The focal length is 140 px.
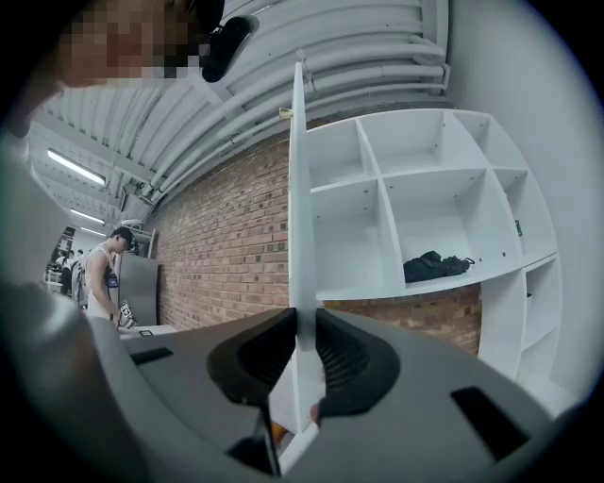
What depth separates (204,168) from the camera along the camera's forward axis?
1439mm

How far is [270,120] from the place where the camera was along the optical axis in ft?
3.12

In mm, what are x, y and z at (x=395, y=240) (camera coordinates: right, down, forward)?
(220, 3, 314)

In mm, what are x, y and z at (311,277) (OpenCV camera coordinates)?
(5, 32, 114)

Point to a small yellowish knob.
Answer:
(284, 113)

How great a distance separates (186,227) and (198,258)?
1.686 ft

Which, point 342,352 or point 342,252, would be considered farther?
point 342,252

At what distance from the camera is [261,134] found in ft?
3.89

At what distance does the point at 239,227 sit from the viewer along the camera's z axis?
953 mm

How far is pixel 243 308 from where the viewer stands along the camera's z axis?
0.78 m

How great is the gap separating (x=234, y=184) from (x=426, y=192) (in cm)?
129.6

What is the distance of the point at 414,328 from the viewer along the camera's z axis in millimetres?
462

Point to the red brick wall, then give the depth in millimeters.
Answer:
[226, 244], 960 millimeters

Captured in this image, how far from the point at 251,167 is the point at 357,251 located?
3.518 ft

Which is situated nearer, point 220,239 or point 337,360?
point 337,360

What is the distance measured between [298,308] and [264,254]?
751 millimetres

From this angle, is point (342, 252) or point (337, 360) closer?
point (337, 360)

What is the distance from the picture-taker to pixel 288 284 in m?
0.72

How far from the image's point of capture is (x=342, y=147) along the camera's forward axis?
0.59 m

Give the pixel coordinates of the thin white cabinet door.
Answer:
(297, 189)
